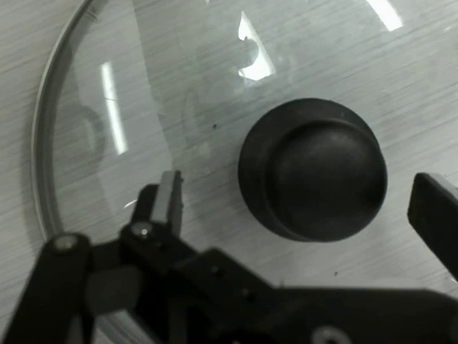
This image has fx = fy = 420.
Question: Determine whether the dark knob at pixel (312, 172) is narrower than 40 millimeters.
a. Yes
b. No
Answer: b

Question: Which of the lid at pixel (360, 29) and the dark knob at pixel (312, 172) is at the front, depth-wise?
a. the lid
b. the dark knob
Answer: b

